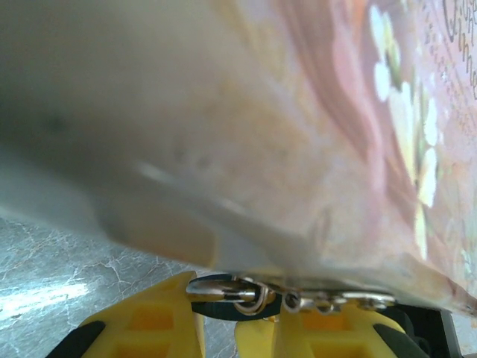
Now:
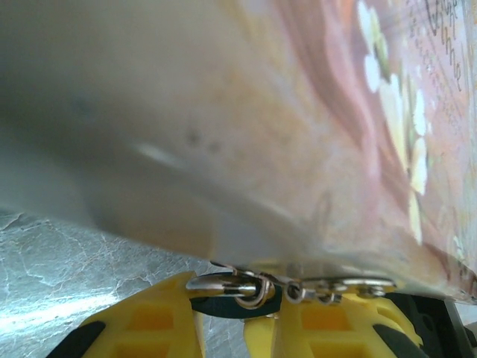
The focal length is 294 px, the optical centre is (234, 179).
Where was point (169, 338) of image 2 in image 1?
on the gripper
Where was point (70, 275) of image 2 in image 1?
[15, 264]
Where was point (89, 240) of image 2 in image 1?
[37, 224]
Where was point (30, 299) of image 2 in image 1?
out of view
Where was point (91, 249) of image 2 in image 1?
[39, 234]
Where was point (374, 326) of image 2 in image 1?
on the gripper
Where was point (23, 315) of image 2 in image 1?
out of view
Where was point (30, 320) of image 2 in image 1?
out of view
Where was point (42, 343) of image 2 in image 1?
out of view
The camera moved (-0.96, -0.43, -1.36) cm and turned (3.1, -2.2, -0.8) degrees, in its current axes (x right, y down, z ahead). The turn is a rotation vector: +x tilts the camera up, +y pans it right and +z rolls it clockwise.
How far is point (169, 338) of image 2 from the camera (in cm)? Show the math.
Match in image 1: it moves with the camera, so can't triangulate
Estimated depth ~ 5.8 cm
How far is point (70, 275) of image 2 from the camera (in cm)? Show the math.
Match in image 1: (15, 264)
Lens distortion: small
Without the rotation = (15, 264) rotated by (-3.1, 2.2, 0.8) degrees = (27, 276)
Shift in x = 27 - 70 = -43 px
Pixels from centre = 27 - 234 = -207 px
Depth = (focal length * move right - pixels from centre * move ahead) / shift = (294 * (-0.96) - (-207) * (-1.36)) / (-43) = (-282.24 - 281.52) / (-43) = -563.76 / (-43) = 13.1 cm
